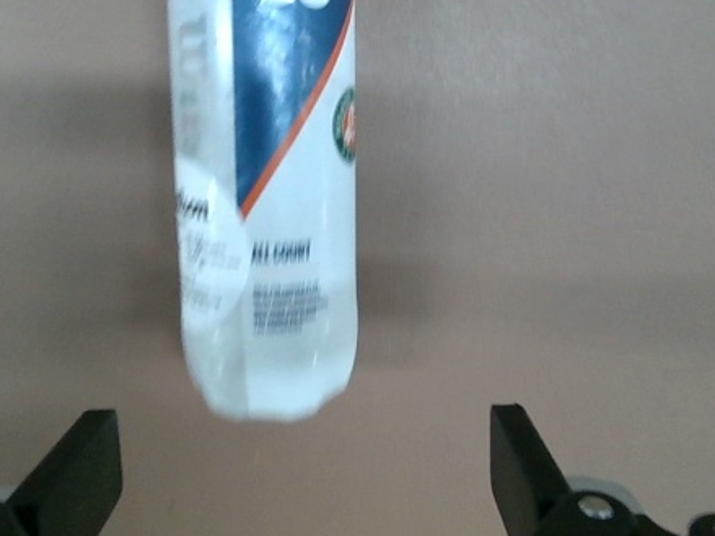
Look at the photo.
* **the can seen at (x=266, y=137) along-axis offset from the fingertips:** 2.4 inches
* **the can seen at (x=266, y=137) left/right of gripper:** left
